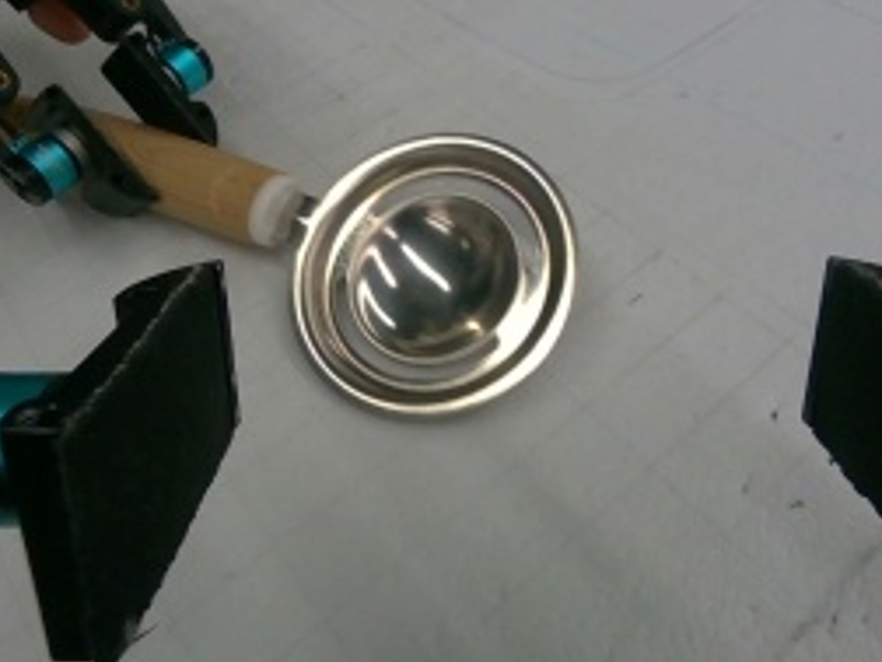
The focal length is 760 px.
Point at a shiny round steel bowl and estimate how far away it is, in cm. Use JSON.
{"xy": [432, 274], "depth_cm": 19.1}
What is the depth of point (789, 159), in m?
0.216
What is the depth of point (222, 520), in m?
0.161
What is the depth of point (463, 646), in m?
0.141
